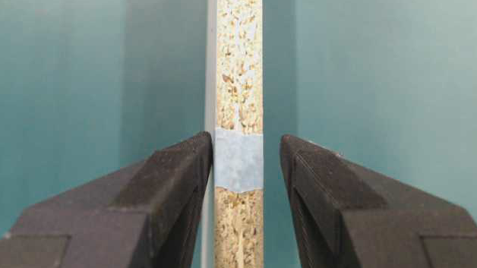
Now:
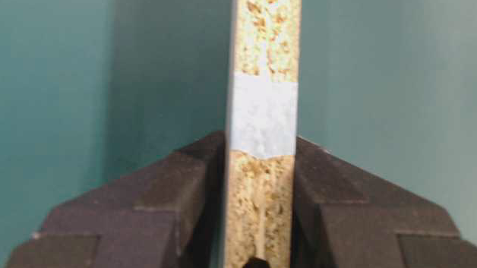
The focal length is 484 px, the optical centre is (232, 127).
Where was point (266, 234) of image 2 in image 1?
[245, 251]
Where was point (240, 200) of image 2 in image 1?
[223, 226]
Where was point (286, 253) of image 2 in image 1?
[261, 265]
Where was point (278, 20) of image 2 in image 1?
[246, 88]
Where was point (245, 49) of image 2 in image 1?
[223, 110]
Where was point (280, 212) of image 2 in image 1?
[254, 234]
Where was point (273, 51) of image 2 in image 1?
[243, 110]
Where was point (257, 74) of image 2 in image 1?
[232, 128]
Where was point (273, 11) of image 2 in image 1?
[242, 81]
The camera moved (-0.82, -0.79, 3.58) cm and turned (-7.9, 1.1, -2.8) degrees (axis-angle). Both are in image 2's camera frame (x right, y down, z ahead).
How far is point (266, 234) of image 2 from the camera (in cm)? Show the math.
In image 1: (245, 251)
Lens distortion: small
Corrected for the turn = (245, 251) rotated by (7.9, -1.1, 2.8) degrees = (231, 182)
Parallax in y = 182 − 234 = -52 px
Pixels from centre = 182 − 127 = 55 px
Depth = (focal length × move down − pixels from centre × move ahead) / parallax = (484 × (-0.79) − 55 × 3.58) / (-52) = (-382.36 − 196.9) / (-52) = -579.26 / (-52) = 11.1 cm
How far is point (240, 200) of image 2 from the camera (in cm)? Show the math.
In image 1: (223, 226)
Lens distortion: small
Corrected for the turn = (223, 226) rotated by (7.9, -1.1, 2.8) degrees = (211, 157)
Parallax in y = 157 − 200 = -43 px
Pixels from centre = 157 − 127 = 30 px
Depth = (focal length × move down − pixels from centre × move ahead) / parallax = (484 × (-0.79) − 30 × 3.58) / (-43) = (-382.36 − 107.4) / (-43) = -489.76 / (-43) = 11.4 cm
